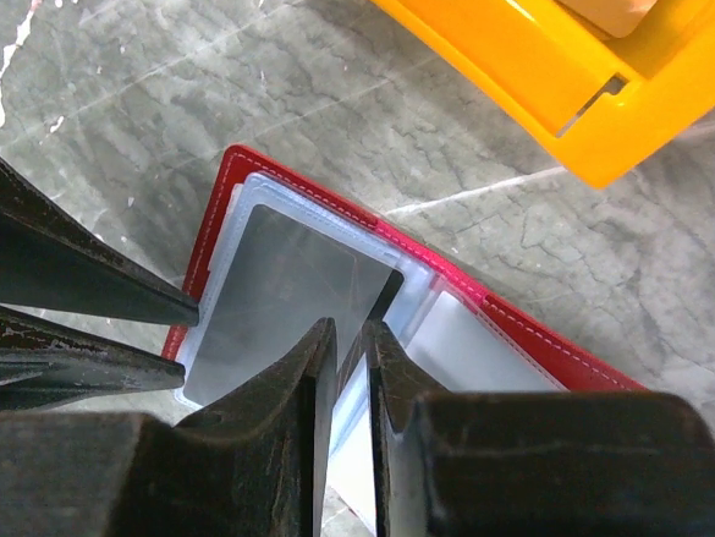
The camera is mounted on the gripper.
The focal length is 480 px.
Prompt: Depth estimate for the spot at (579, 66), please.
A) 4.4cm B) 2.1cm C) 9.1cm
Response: C

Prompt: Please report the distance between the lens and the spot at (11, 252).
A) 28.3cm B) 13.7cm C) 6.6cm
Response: B

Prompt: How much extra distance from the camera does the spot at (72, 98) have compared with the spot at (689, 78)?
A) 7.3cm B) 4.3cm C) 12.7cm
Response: C

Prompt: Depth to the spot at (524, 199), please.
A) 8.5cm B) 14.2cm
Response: B

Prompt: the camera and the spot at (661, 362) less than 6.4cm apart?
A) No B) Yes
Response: A

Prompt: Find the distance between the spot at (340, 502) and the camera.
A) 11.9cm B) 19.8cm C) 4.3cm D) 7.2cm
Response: B

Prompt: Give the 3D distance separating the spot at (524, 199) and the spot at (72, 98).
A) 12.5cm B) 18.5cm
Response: B

